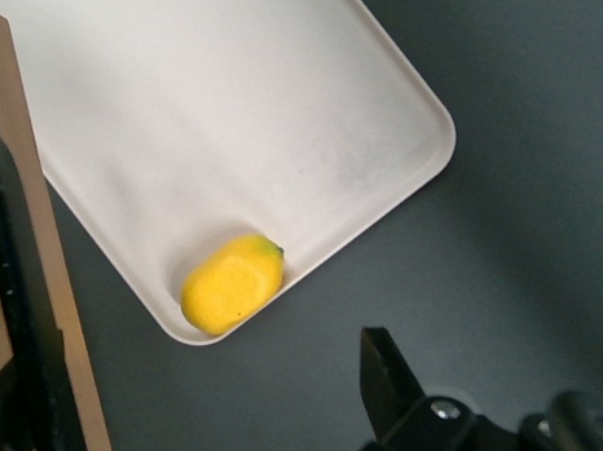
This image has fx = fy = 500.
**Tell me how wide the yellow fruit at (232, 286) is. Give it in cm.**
The yellow fruit at (232, 286): about 4.9 cm.

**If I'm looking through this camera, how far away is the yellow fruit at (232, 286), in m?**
I'd estimate 0.341 m.

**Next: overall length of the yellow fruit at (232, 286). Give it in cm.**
Roughly 8.2 cm.

